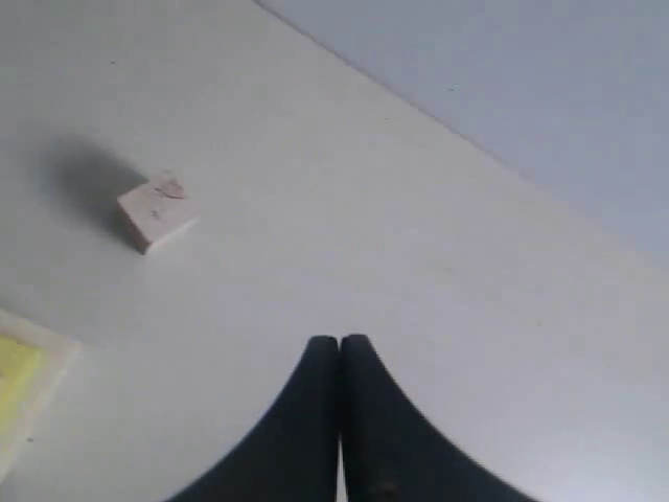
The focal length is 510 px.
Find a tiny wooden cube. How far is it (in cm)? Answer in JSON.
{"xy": [159, 209], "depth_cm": 35.1}
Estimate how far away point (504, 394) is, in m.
0.477
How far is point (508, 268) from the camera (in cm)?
52.0
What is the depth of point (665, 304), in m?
0.605
